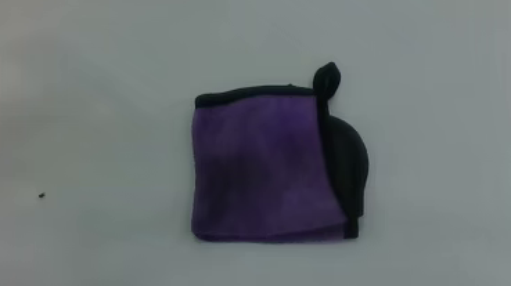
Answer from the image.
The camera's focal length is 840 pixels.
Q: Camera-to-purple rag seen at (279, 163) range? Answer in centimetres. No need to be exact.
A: About 58 cm.
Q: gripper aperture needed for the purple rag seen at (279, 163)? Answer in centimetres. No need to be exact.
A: About 12 cm.
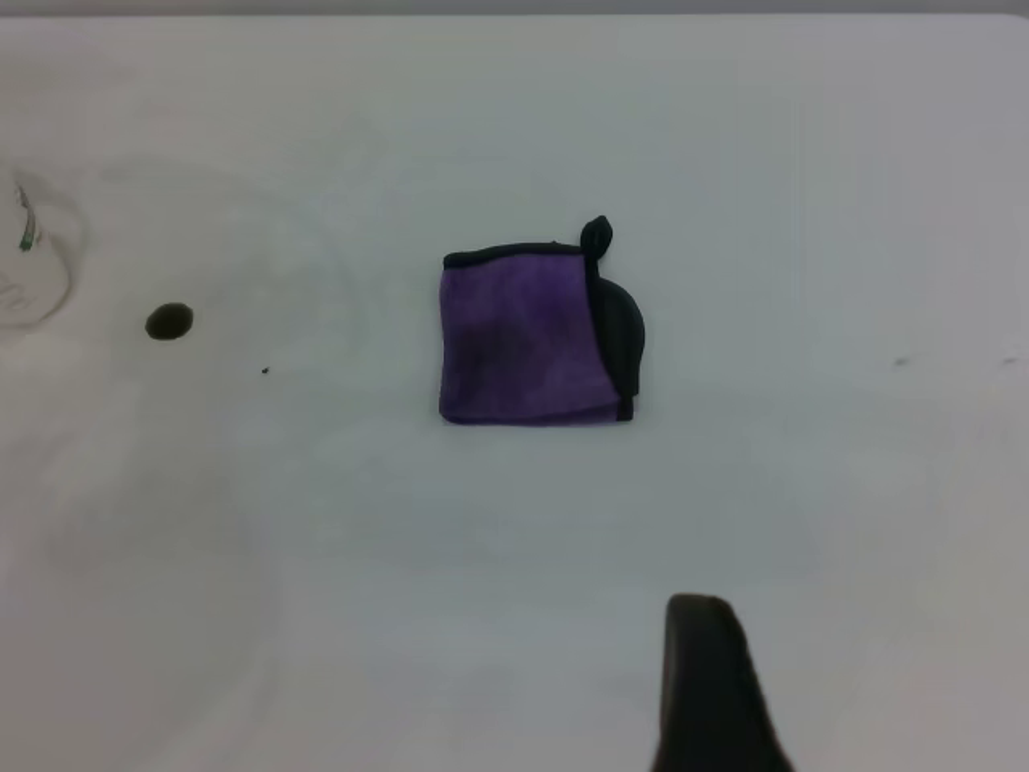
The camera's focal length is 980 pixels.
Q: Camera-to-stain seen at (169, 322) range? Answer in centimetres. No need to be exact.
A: About 61 cm.
